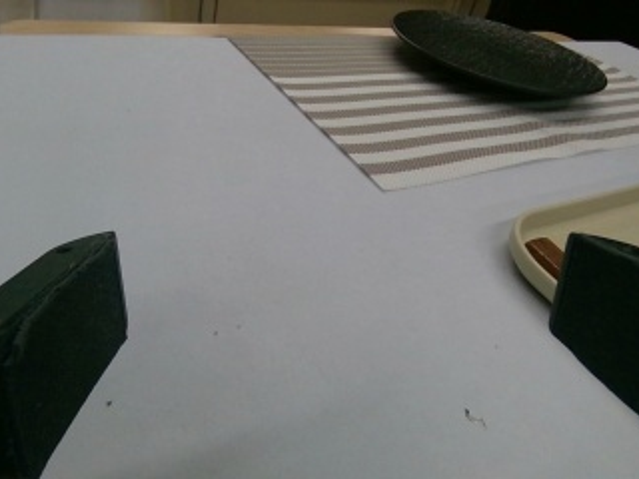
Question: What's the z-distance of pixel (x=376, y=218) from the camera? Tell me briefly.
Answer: Looks like 228mm.

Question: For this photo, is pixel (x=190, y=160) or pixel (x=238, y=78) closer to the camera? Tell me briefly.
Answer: That's pixel (x=190, y=160).

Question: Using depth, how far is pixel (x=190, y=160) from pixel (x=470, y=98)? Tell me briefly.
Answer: Roughly 260mm.

